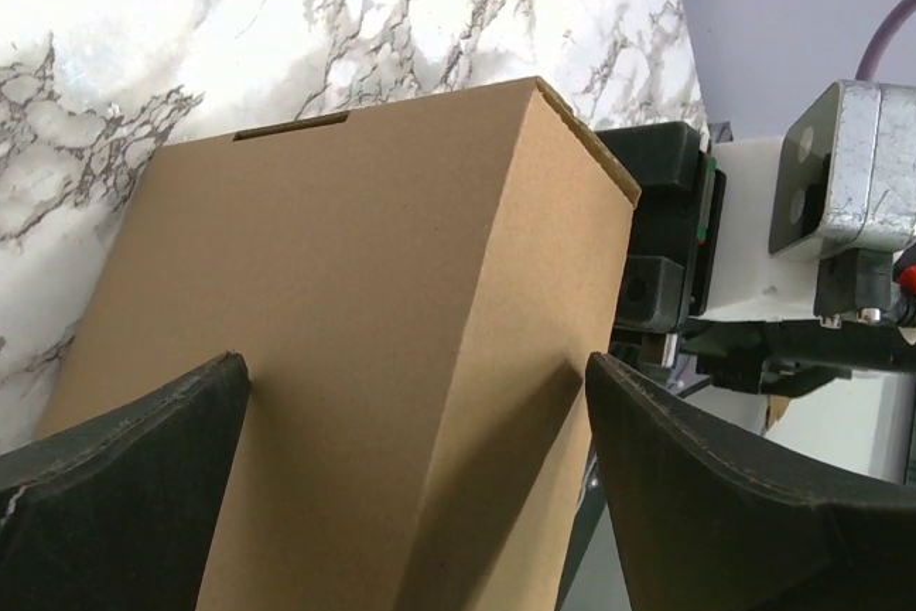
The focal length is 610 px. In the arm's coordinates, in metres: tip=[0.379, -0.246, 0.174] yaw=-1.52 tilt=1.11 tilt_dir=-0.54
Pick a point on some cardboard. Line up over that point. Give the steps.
Cardboard: at (378, 246)
Going straight down, the gripper lands at: (414, 365)
Offset right in the image ~ -0.010 m
Offset up in the image ~ 0.029 m
Image right, in the arm's axes = (cos(yaw), sin(yaw)) = (cos(-1.52), sin(-1.52)) = (0.051, -0.999)
Image up, in the arm's axes = (-sin(yaw), cos(yaw)) = (0.999, 0.051)
Move = offset right * image right + offset up * image up = -0.010 * (0.051, -0.999) + 0.029 * (0.999, 0.051) = (0.028, 0.011) m
New position = tip + move = (0.379, -0.246) + (0.028, 0.011) = (0.407, -0.235) m
Distance to move = sqrt(0.028**2 + 0.011**2) = 0.030 m
Lined up before moving (within 0.02 m)? 0.030 >= 0.02, so no
